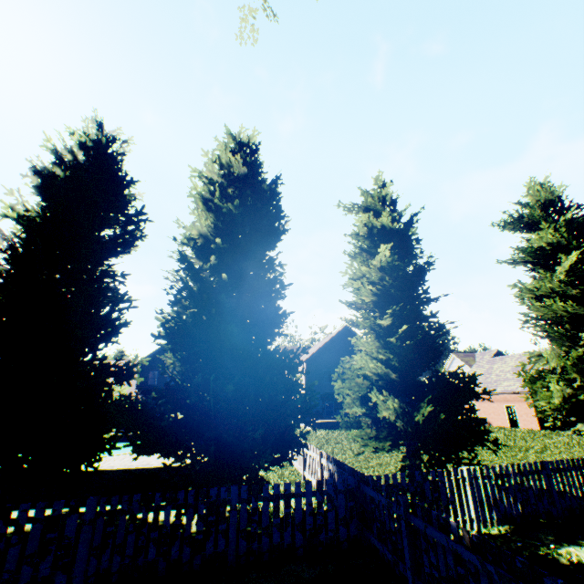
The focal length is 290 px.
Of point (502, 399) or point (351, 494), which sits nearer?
point (351, 494)

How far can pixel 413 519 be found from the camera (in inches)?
175

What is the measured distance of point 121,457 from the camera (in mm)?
15570

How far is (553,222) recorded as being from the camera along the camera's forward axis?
48.0ft

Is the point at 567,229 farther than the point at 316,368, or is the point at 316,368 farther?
the point at 316,368

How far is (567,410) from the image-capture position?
12.4 meters

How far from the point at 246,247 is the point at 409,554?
807 cm

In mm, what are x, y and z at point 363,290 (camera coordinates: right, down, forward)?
(2687, -51, 10953)

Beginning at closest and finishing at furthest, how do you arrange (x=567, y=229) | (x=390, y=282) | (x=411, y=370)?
(x=411, y=370) → (x=390, y=282) → (x=567, y=229)

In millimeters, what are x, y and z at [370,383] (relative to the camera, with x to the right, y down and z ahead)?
(2950, 3428, 10914)

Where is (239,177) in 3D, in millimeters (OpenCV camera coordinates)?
(-1721, -3756, 9578)

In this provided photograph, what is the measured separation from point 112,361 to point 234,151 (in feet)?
120

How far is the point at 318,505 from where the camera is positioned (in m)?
6.00

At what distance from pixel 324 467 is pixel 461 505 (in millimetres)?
3663

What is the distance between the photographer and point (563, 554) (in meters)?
5.79

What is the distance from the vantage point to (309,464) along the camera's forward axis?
34.6 ft

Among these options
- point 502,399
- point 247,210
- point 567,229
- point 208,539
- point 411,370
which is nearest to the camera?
point 208,539

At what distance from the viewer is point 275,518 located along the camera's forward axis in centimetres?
573

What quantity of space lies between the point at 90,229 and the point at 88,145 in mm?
2959

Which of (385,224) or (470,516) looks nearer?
(470,516)

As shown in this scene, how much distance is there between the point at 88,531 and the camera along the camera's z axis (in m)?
5.02

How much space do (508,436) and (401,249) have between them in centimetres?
2076

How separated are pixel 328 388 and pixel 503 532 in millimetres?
27126
